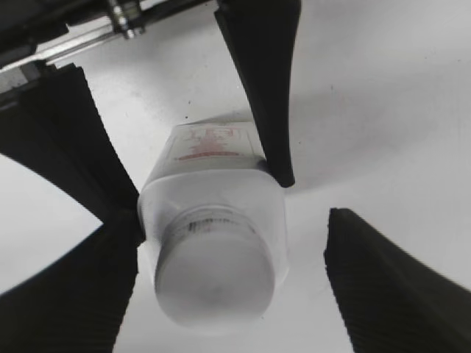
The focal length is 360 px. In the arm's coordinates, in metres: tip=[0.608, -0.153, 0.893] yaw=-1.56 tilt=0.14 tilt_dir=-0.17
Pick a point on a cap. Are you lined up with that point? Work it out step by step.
Cap: at (213, 283)
Where the gripper would land: (233, 238)
Offset right in the picture ≈ -0.007 m
Offset up in the picture ≈ -0.008 m
Picture right, in the arm's axes = (cos(yaw), sin(yaw)) = (cos(-1.56), sin(-1.56)) = (0.011, -1.000)
Picture up, in the arm's axes = (-sin(yaw), cos(yaw)) = (1.000, 0.011)
Move = offset right · picture right + offset up · picture up = -0.007 · (0.011, -1.000) + (-0.008) · (1.000, 0.011) = (-0.008, 0.007) m
Target = tip + move = (0.608, -0.153) + (-0.008, 0.007) = (0.600, -0.146) m
Distance to move = √((-0.008)² + 0.007²) = 0.011 m
Lined up (within 0.02 m)? 0.011 < 0.02, so yes
